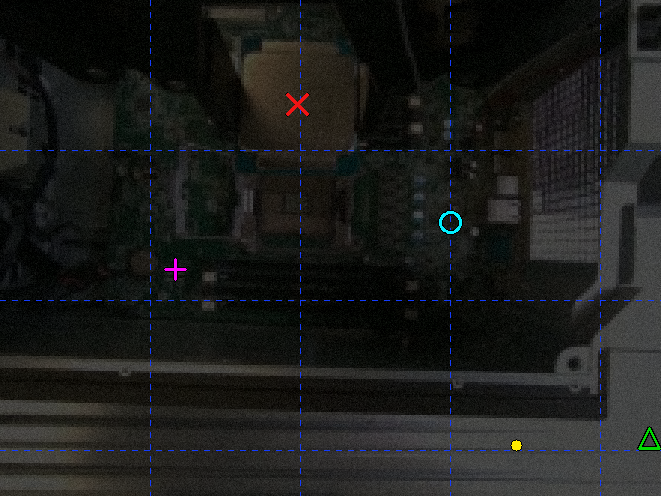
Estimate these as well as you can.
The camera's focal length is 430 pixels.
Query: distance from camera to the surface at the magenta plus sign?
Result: 329 mm.
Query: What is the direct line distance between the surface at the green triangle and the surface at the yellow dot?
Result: 113 mm.
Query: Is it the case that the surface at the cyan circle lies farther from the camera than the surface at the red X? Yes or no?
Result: Yes.
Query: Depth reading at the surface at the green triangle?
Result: 356 mm.
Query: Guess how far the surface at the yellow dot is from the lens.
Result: 357 mm.
